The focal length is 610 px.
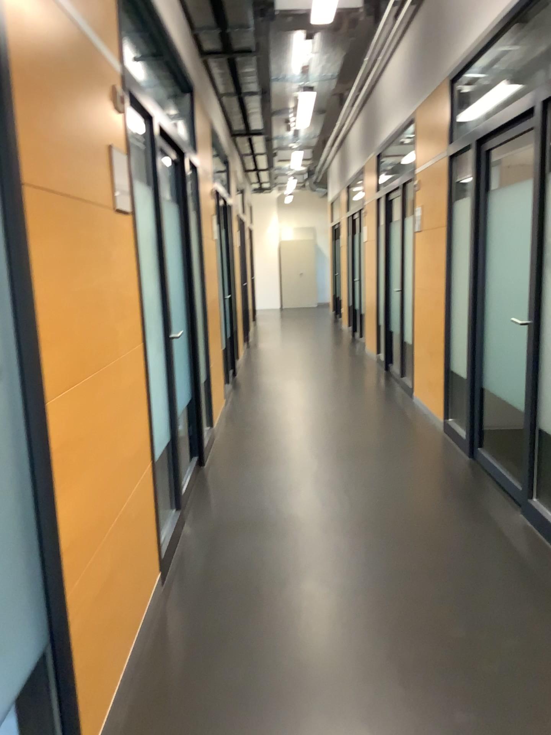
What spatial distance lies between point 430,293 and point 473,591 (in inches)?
111

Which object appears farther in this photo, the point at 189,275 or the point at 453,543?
the point at 189,275

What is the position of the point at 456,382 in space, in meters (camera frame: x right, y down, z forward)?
(1.36, 0.13, 4.63)

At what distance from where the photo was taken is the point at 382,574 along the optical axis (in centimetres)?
268

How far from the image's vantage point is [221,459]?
4.31 metres

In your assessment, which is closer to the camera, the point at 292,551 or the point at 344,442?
the point at 292,551

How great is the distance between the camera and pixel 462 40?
3.86m

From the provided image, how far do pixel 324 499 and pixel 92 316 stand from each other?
6.93 feet

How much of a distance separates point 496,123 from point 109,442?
110 inches

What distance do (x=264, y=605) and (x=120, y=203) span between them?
1.66 m

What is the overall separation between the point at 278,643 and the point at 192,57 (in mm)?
3905

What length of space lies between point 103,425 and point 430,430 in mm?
3408

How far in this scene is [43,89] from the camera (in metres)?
1.50

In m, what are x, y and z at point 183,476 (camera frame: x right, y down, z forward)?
(-0.58, 0.69, 3.80)

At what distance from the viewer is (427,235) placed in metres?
4.83

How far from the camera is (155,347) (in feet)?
9.73

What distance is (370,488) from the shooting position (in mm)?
3672

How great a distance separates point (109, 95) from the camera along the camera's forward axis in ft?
6.91

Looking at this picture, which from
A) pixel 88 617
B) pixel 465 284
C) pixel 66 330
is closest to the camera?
pixel 66 330

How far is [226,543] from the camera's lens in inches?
120

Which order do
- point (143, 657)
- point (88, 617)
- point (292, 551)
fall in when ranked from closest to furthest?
point (88, 617), point (143, 657), point (292, 551)

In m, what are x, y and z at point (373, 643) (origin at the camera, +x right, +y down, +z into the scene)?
(0.35, 1.00, 2.21)
